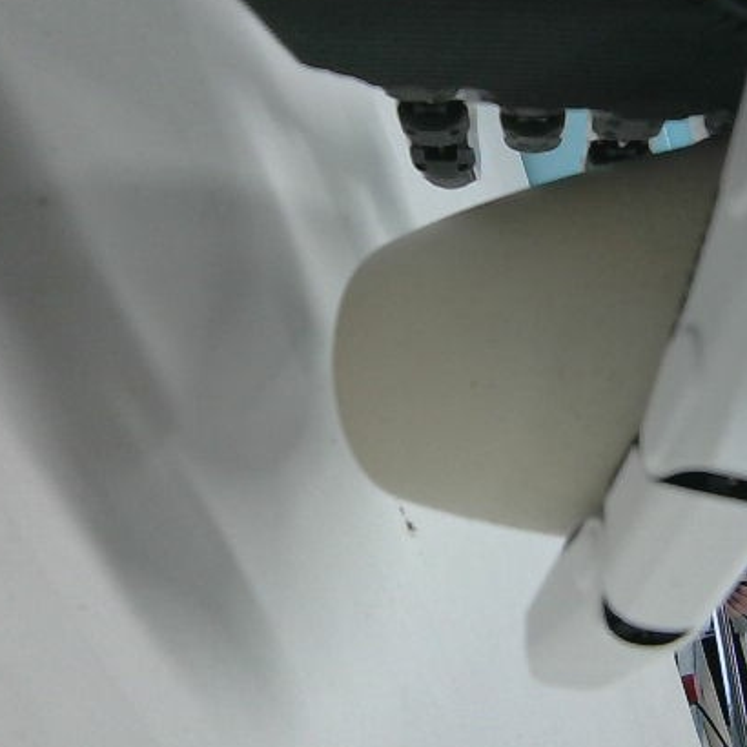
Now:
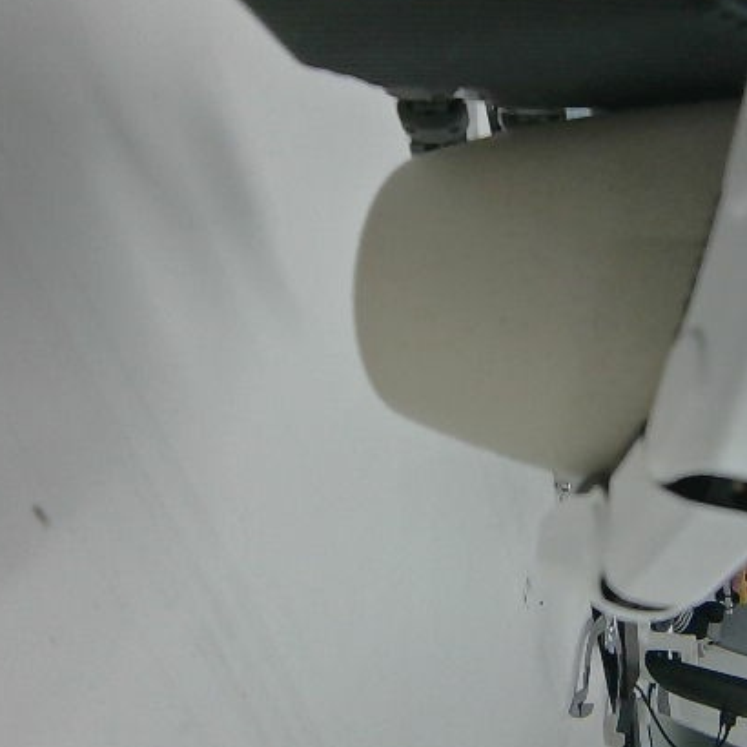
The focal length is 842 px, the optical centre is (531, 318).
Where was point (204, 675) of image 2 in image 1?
out of view
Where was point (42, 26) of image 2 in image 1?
out of view
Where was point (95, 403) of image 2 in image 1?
out of view
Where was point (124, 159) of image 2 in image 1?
out of view
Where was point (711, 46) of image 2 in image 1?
on the gripper
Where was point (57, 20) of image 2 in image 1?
out of view
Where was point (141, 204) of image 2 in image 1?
out of view
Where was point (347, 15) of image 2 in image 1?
on the gripper
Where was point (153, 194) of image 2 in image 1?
out of view
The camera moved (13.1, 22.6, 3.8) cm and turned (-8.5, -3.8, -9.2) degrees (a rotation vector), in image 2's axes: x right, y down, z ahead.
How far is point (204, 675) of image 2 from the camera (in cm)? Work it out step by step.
Same point in image 1: out of view, so can't triangulate
Depth by eye ≈ 30.5 cm
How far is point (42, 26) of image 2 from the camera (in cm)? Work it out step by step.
Same point in image 1: out of view, so can't triangulate
Depth by eye ≈ 24.6 cm
